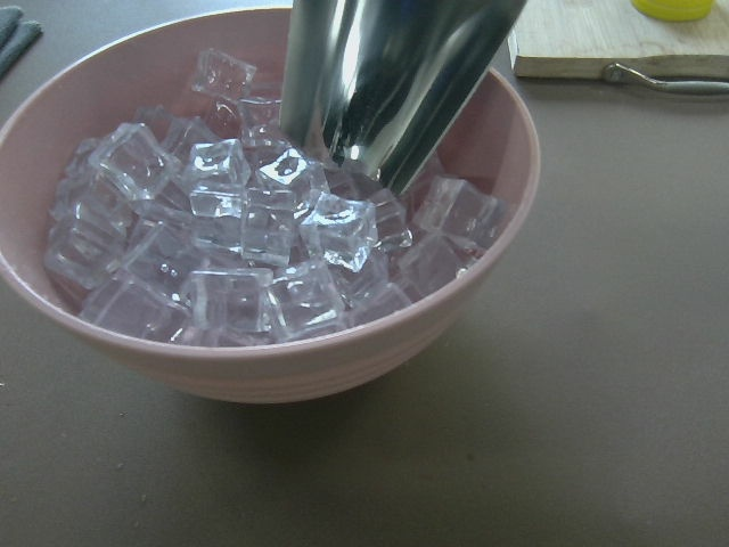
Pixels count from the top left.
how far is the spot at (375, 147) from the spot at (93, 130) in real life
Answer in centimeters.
Approximately 12.3 cm.
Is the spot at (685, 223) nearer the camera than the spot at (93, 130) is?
No
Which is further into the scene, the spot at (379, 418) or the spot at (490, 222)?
The spot at (379, 418), by depth.
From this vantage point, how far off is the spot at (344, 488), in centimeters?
I'd estimate 22.4 cm.
